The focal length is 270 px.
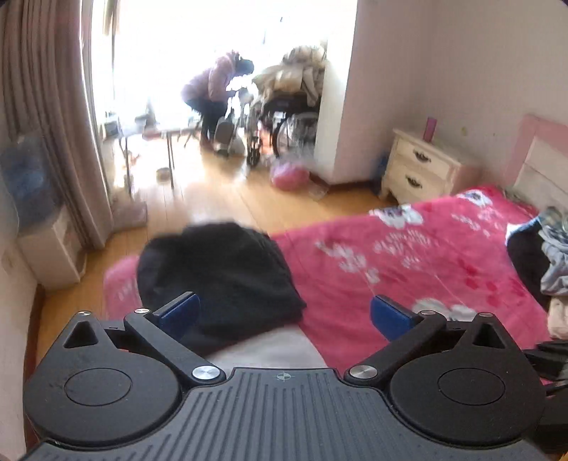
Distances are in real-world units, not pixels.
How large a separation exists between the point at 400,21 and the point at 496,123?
89.7 cm

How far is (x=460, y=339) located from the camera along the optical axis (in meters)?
0.069

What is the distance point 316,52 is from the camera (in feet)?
4.987

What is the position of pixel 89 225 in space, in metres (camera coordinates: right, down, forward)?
(-1.026, -0.048, 1.112)

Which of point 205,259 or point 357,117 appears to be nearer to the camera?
point 205,259

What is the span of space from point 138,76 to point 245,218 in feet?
6.639

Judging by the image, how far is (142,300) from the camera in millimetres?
404

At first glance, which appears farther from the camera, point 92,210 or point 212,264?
point 92,210

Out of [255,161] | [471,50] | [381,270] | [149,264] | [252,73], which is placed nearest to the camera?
[149,264]

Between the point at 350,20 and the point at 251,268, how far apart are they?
1550 millimetres

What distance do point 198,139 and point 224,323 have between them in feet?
7.836

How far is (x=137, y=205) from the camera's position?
1533 millimetres

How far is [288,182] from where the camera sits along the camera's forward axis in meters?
1.810

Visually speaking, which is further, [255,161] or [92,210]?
[255,161]

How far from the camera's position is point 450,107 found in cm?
145.7

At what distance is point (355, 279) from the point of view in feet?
1.935

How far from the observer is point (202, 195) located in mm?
1729

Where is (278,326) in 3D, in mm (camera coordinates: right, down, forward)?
(-15, 161, 450)

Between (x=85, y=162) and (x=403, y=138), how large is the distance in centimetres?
182.2

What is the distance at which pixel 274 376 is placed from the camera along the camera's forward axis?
0.060 meters

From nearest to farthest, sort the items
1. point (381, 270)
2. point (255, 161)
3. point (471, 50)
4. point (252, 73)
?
point (381, 270) < point (471, 50) < point (252, 73) < point (255, 161)

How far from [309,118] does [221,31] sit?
5.141ft

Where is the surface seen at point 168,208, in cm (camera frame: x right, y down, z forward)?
(-75.8, -16.4, 158.4)
